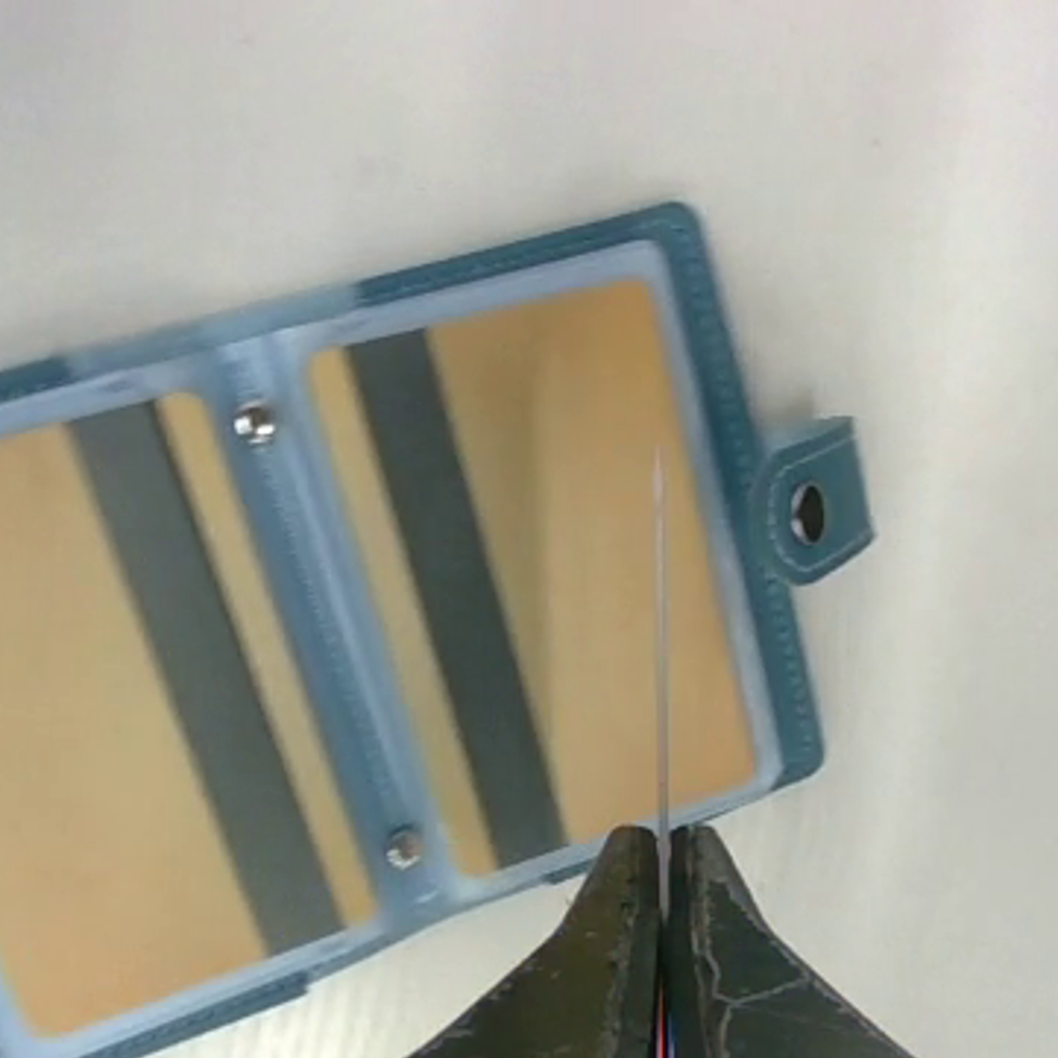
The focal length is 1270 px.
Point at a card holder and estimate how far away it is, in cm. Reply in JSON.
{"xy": [194, 587], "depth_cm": 18.3}
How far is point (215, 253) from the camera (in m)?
0.18
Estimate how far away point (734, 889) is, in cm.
12.1
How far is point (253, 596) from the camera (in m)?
0.19
